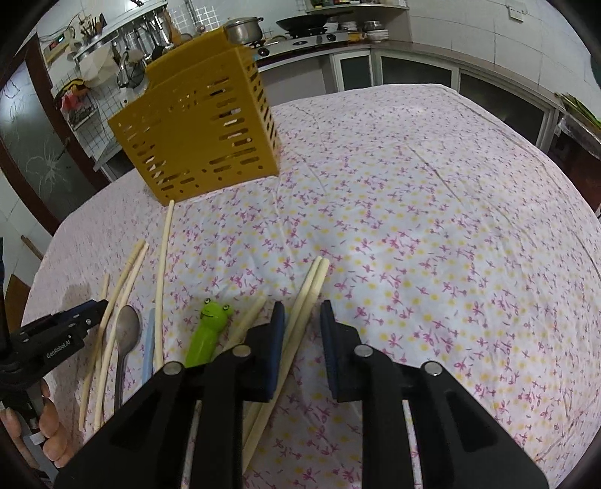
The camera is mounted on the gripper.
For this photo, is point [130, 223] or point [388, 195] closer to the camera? Point [388, 195]
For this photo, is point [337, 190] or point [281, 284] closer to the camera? Point [281, 284]
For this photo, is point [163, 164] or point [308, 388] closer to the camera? Point [308, 388]
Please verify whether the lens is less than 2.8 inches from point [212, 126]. No
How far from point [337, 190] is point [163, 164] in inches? About 7.0 inches
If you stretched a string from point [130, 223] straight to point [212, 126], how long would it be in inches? About 6.9 inches
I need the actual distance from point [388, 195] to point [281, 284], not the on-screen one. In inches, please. About 4.2 inches
